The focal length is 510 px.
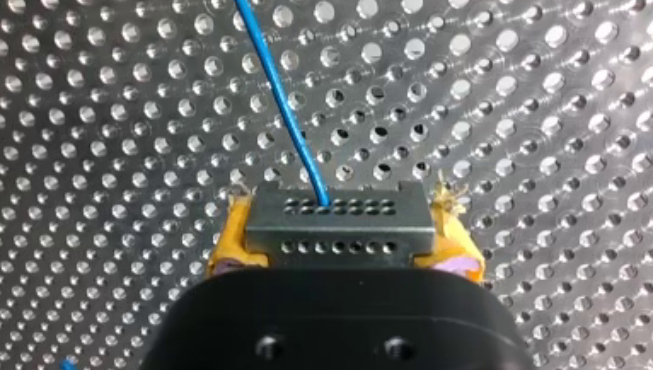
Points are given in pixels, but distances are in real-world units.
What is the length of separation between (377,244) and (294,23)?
0.16 metres

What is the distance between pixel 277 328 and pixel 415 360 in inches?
0.82

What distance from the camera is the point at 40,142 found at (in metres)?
0.30

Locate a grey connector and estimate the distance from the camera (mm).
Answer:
(336, 219), 118 mm

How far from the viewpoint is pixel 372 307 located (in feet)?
0.26

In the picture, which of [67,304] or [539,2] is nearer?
[539,2]

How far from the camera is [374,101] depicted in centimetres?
25.0

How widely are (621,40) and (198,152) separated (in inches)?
8.25

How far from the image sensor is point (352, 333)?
0.08m

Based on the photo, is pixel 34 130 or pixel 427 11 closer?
pixel 427 11

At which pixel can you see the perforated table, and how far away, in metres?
[531,103], 0.235 metres

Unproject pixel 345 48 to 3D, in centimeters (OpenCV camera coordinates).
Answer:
(0.9, -6.4, 24.1)

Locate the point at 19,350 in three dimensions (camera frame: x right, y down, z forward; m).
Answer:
(-0.224, 0.121, 0.380)

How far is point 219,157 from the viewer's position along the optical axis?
284 mm

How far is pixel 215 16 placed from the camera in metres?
0.25

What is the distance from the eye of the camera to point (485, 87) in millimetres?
234

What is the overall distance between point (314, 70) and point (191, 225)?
0.395 feet

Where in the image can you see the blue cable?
(277, 86)

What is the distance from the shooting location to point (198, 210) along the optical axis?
0.30 m

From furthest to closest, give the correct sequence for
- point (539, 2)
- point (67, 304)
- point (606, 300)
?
point (67, 304) → point (606, 300) → point (539, 2)
